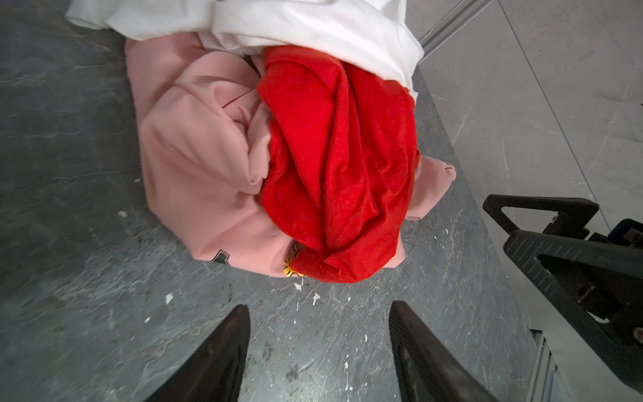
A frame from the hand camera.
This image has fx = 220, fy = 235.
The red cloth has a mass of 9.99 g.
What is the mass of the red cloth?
The red cloth has a mass of 9.99 g.
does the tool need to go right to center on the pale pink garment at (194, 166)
no
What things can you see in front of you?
I can see red, pink and white fabric on a dark grey surface, a black object on the right, and my dark gripper fingers.
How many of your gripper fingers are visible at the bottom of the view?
Two of my gripper fingers are visible.
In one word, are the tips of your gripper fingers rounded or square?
Rounded
